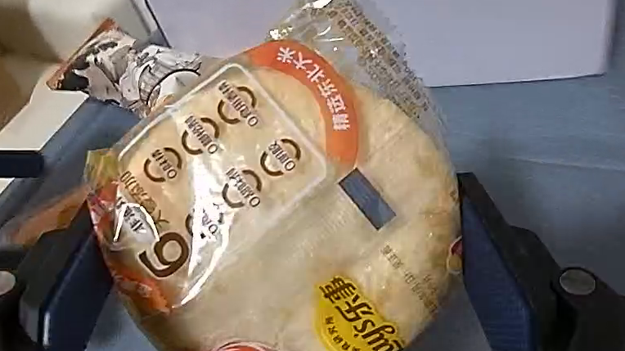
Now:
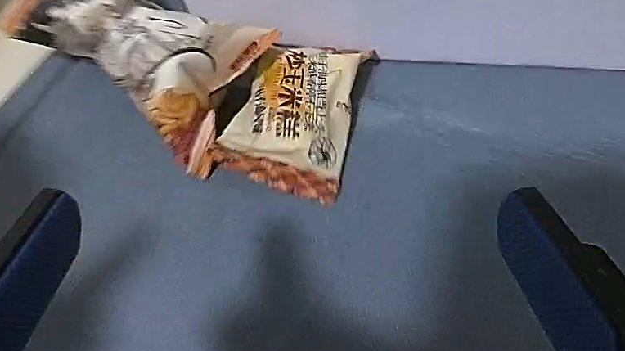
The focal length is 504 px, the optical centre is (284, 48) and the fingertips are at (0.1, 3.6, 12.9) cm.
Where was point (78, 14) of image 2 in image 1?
[107, 54]
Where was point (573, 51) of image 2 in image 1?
[481, 70]
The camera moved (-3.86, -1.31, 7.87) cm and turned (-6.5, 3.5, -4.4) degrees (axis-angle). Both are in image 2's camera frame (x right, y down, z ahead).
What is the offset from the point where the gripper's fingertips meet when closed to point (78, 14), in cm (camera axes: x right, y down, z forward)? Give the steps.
Match in image 1: (107, 54)
Lens distortion: too large to triangulate
Depth ≈ 25.0 cm
Right of the camera ≈ -10.8 cm
Down from the camera ≈ -1.8 cm
Offset = (right, down, depth) - fingertips = (-10.8, -1.8, 25.0) - (0.1, 3.6, 12.9) = (-10.9, -5.4, 12.1) cm
If I closed now, would that point be between the fingertips? no
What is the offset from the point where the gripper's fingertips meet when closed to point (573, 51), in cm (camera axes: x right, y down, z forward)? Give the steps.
Match in image 1: (481, 70)
Lens distortion: too large to triangulate
Depth ≈ 21.3 cm
Right of the camera ≈ 13.8 cm
Down from the camera ≈ 0.1 cm
Offset = (right, down, depth) - fingertips = (13.8, 0.1, 21.3) - (0.1, 3.6, 12.9) = (13.7, -3.5, 8.4) cm
If I closed now, would that point be between the fingertips? no
